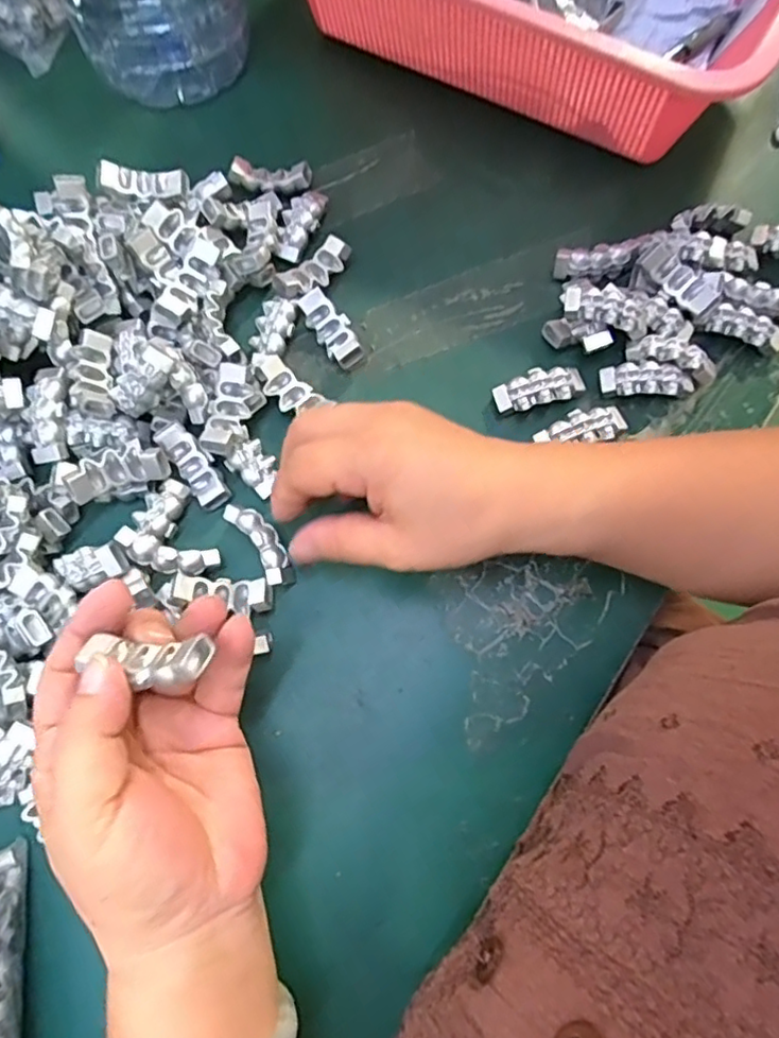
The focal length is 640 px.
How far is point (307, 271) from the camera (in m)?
0.36
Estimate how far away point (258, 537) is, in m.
0.31
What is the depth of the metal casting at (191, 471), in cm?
32.8
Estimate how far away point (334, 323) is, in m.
0.35
